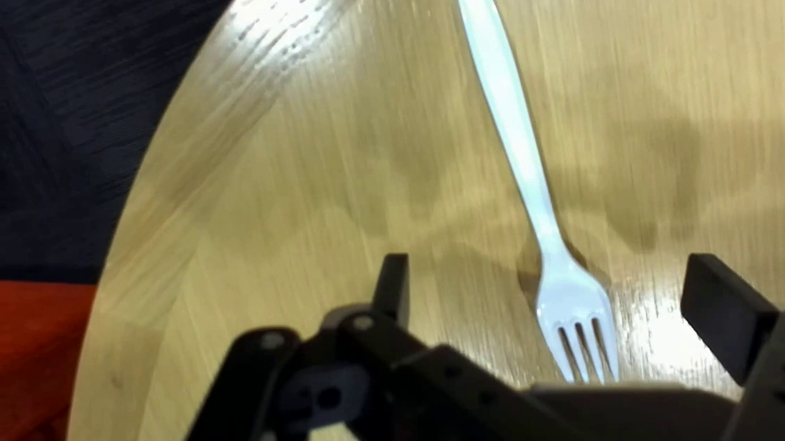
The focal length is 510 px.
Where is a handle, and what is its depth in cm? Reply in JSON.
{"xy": [487, 35], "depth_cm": 16.7}
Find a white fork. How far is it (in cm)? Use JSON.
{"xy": [573, 304], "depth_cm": 18.0}
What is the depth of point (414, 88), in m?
0.17
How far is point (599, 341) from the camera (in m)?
0.19
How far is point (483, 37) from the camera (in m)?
0.17
